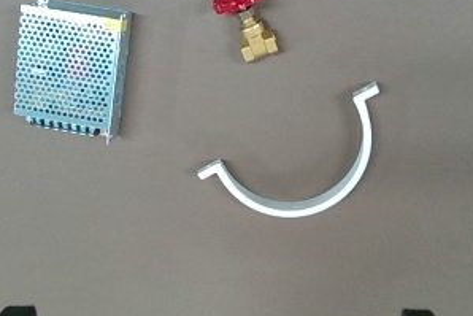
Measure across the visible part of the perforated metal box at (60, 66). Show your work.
Physical span ≈ 10.7 cm
Opposite edges: (17, 61), (125, 75)
Span in the image = √((125 - 17)² + (75 - 61)²) = 109 px
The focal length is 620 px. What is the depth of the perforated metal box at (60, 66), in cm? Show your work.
Distance from the camera = focal length · physical span / span in the image = 620 · 10.7 / 109 = 60.9 cm
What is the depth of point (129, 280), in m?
0.677
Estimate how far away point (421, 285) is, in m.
0.653
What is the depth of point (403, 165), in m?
0.628
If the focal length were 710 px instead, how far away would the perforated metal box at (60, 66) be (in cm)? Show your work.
Distance from the camera = focal length · physical span / span in the image = 710 · 10.7 / 109 = 69.7 cm
